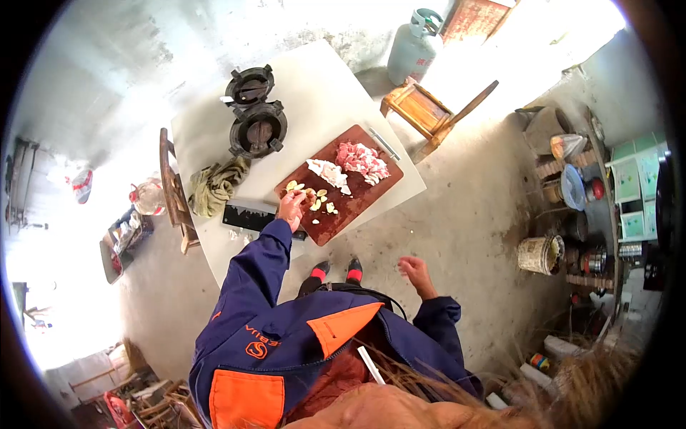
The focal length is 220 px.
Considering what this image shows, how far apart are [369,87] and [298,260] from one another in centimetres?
142.6

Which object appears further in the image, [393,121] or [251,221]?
[393,121]

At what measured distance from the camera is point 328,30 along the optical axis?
964 mm

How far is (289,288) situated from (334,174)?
0.888m

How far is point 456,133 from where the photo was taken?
4.640 feet

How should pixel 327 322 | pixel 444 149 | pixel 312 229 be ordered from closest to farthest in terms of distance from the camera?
pixel 327 322
pixel 312 229
pixel 444 149

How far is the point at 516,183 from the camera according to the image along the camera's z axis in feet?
4.695

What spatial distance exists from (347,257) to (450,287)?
0.779 metres

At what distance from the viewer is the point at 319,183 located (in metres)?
0.671

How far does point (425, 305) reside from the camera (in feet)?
1.549

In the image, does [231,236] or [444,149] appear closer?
[231,236]

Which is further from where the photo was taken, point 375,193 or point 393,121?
point 393,121

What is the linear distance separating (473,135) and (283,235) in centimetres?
159.9

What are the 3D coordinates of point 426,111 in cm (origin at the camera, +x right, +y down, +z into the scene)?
(50.8, -56.0, 111.7)

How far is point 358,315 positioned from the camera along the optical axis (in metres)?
0.242

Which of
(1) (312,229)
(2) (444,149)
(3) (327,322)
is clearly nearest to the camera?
(3) (327,322)

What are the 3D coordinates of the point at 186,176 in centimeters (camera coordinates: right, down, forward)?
(-59.3, -12.4, 70.4)

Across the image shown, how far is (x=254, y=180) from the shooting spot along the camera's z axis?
69.4 cm

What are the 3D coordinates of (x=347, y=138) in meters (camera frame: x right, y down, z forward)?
(0.031, -0.233, 0.704)

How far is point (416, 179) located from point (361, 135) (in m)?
0.237

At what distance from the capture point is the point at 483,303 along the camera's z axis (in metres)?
1.317

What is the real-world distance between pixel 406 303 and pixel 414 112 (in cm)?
116.5

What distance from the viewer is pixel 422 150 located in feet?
4.022
